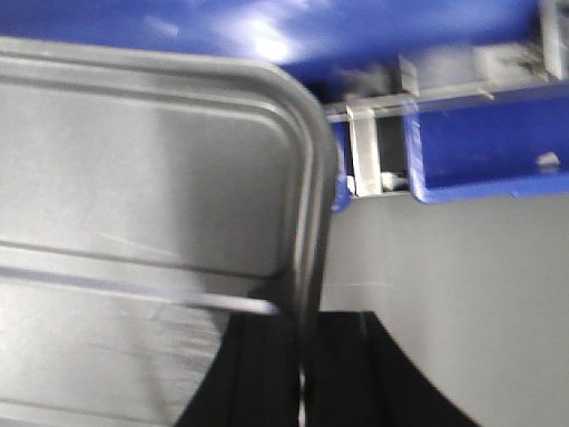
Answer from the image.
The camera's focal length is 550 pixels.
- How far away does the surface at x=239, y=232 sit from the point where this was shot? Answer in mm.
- The depth is 126 mm.
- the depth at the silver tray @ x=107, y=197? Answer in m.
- About 0.130 m from the camera.
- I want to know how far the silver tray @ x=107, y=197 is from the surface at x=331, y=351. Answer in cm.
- I get 6.6 cm.
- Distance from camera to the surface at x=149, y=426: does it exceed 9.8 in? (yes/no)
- No.
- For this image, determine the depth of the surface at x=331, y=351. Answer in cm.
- Roughly 9.4 cm.
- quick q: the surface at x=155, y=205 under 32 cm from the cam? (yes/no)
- Yes.
